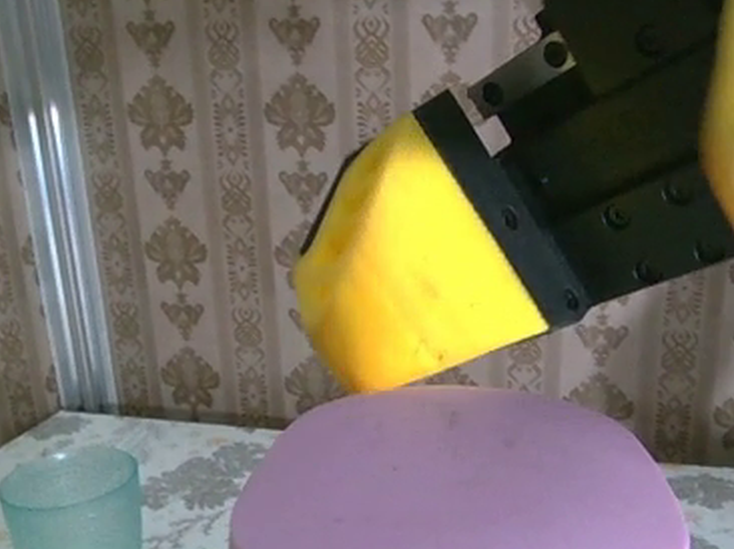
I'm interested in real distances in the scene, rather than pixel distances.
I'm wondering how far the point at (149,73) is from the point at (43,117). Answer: About 4.5 inches.
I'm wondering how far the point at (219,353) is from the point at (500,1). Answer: About 17.3 inches.
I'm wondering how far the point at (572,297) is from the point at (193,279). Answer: About 26.2 inches.
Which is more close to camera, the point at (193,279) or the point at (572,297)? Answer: The point at (572,297).
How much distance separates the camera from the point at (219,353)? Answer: About 32.5 inches.
